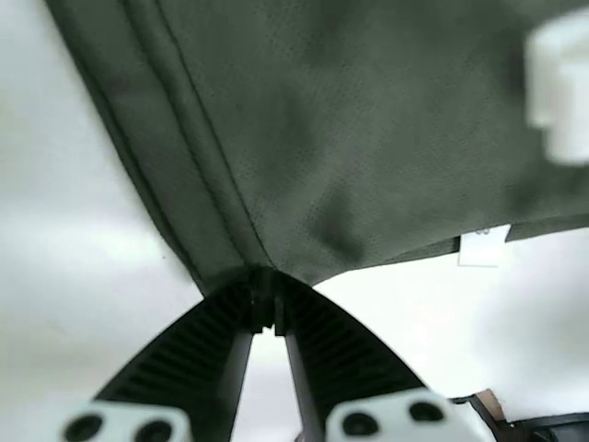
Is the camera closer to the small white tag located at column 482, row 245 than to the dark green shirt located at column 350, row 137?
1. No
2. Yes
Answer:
1
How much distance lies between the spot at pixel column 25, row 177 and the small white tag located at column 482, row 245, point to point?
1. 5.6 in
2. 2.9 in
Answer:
1
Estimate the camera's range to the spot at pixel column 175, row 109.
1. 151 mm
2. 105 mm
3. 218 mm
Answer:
2
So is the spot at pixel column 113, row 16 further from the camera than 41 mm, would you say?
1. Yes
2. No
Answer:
1
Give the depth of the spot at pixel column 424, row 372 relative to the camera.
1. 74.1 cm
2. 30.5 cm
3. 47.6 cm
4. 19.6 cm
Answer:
4
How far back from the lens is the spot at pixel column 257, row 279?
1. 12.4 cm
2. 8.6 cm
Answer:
1
